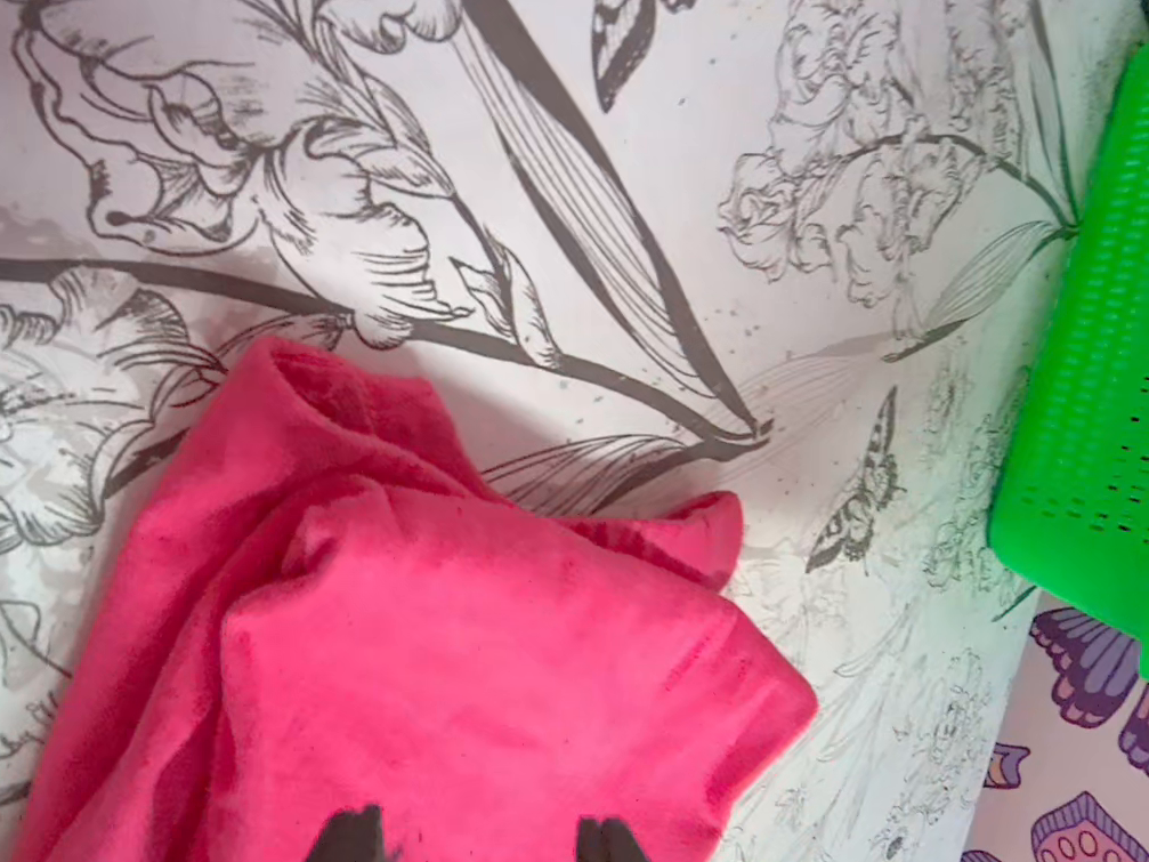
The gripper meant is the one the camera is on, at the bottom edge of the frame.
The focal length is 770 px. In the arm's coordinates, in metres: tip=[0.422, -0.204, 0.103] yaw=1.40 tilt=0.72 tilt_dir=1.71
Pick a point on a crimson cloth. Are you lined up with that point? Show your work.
Crimson cloth: at (363, 638)
Going straight down, the gripper lands at: (278, 648)
Offset right in the picture ≈ 0.017 m
Offset up in the picture ≈ -0.003 m
Picture right, in the arm's axes = (cos(yaw), sin(yaw)) = (cos(1.40), sin(1.40)) = (0.170, 0.985)
Picture up, in the arm's axes = (-sin(yaw), cos(yaw)) = (-0.985, 0.170)
Move = offset right × picture right + offset up × picture up = 0.017 × (0.170, 0.985) + (-0.003) × (-0.985, 0.170) = (0.006, 0.016) m
Target = tip + move = (0.422, -0.204) + (0.006, 0.016) = (0.428, -0.188) m
Distance to move = √(0.006² + 0.016²) = 0.017 m
Lined up (within 0.02 m)? 0.017 < 0.02, so yes
